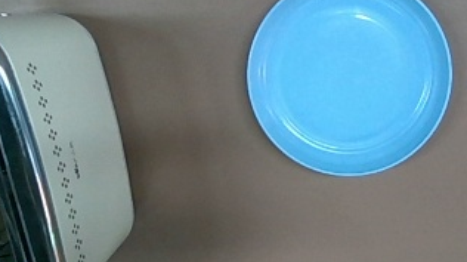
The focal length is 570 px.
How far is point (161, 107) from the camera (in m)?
0.591
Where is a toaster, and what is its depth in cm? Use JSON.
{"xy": [2, 98], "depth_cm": 40.7}
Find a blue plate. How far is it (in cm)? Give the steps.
Position in the image: (349, 70)
Edge pixels: (247, 74), (451, 74)
Size in the image = 451 − 247 = 204 px
Actual size ≈ 20.0 cm
Distance = focal length × actual size / size in the image = 570 × 20.0 / 204 = 55.9 cm
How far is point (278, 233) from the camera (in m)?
0.618
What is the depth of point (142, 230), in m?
0.619
